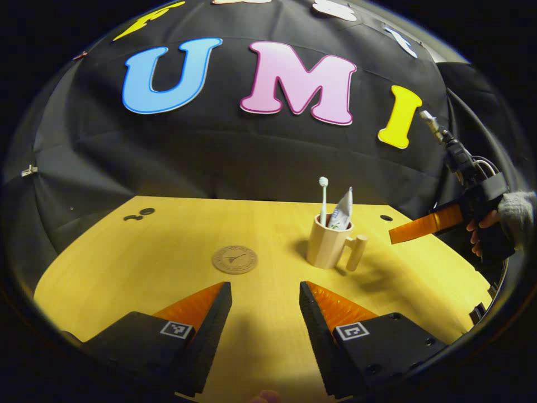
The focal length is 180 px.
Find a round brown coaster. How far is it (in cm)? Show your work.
Location: (235, 259)
Edge pixels: (211, 259), (258, 259)
Size in the image = 258 - 211 = 47 px
Real size: about 9.0 cm
Distance = focal length * real size / size in the image = 180 * 9.0 / 47 = 34.5 cm
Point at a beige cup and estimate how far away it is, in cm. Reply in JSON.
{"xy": [326, 246], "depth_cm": 29.0}
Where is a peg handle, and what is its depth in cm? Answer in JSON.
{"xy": [357, 253], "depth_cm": 26.5}
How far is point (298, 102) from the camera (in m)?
0.433
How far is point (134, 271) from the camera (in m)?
0.244
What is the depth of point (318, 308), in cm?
10.0
